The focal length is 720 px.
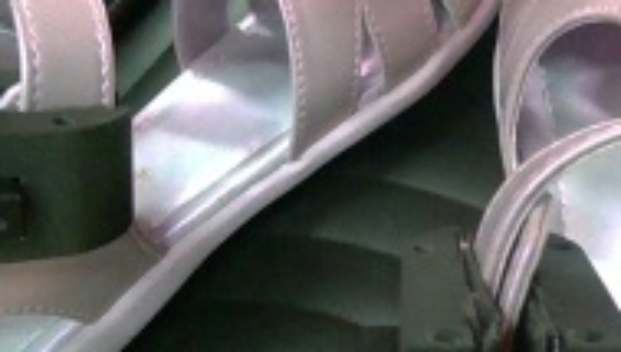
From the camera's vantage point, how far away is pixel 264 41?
0.198m

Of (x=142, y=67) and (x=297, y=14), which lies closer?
(x=297, y=14)

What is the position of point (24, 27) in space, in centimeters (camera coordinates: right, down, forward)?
(-4.5, -2.3, 12.5)

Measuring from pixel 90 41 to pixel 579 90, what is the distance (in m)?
0.084

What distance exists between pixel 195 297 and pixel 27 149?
70mm

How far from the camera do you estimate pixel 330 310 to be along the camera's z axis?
159 mm

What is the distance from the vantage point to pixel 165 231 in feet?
0.536

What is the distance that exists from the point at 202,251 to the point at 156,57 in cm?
8.5

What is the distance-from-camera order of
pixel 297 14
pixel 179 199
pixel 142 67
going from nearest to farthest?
pixel 297 14, pixel 179 199, pixel 142 67

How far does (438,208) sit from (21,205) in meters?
0.092

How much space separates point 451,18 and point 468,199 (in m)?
0.042

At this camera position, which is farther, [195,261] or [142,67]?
[142,67]

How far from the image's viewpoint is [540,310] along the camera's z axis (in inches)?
3.15

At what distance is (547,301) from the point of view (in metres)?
0.080

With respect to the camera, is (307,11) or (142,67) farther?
(142,67)

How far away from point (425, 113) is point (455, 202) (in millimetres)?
27

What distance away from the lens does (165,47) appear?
0.230 meters

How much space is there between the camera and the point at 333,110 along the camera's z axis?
16.0 centimetres

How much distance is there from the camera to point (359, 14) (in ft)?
0.508

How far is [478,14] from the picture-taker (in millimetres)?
170

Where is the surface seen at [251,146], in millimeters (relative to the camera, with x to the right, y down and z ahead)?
(-13, -7, 176)

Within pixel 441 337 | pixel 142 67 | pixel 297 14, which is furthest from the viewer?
pixel 142 67

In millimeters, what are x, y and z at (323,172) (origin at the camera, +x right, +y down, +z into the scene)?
(4, -1, 181)
